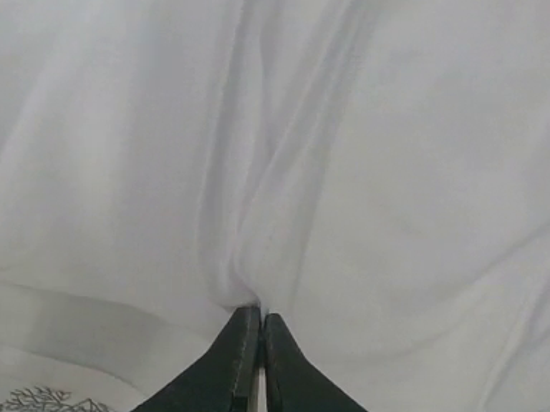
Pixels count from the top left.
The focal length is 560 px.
- distance camera to the spot at pixel (175, 168): 0.197 m
- lens-to-spot at pixel (141, 17) distance: 0.180 m
- the spot at pixel (99, 23) depth (from camera): 0.178 m
- depth reading for the spot at pixel (340, 346): 0.233 m
- the spot at pixel (480, 158) depth: 0.223 m
- the spot at pixel (50, 288) depth value: 0.199 m
